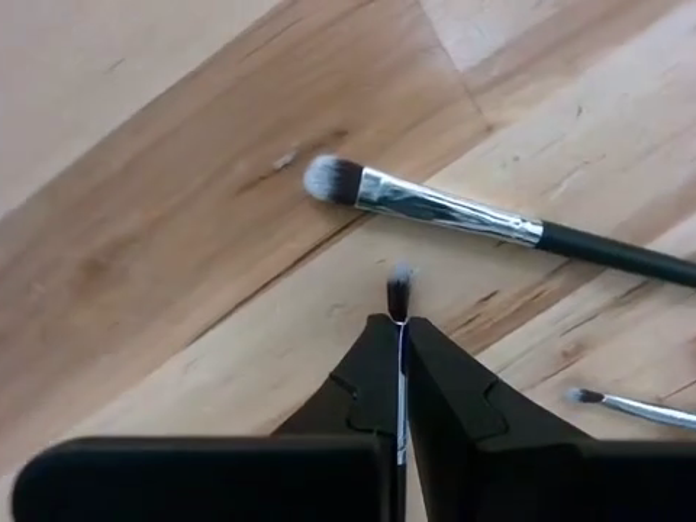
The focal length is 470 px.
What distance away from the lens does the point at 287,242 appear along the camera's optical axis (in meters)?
0.117

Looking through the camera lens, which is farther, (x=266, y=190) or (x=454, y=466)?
(x=266, y=190)

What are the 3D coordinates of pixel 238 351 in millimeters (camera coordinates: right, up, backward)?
(-29, -24, -124)

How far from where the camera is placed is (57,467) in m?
0.035

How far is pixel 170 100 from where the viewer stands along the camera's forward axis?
10.5 centimetres

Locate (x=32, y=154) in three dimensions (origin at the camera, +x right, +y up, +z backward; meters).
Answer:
(-0.071, 0.024, -0.106)

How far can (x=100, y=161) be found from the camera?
0.107m

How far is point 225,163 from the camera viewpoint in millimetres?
110

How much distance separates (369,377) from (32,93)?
9.4cm

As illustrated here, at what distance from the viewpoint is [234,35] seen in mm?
102

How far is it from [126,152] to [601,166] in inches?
4.50

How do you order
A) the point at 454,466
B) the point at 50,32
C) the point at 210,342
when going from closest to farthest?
the point at 454,466 < the point at 50,32 < the point at 210,342

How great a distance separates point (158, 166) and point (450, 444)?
0.087 meters

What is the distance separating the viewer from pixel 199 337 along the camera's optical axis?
0.122 meters

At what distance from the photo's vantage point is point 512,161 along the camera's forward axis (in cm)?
11.6

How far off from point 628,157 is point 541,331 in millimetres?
50

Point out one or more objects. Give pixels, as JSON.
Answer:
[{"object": "thin dark paintbrush", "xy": [398, 290]}]

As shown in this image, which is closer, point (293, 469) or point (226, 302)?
point (293, 469)
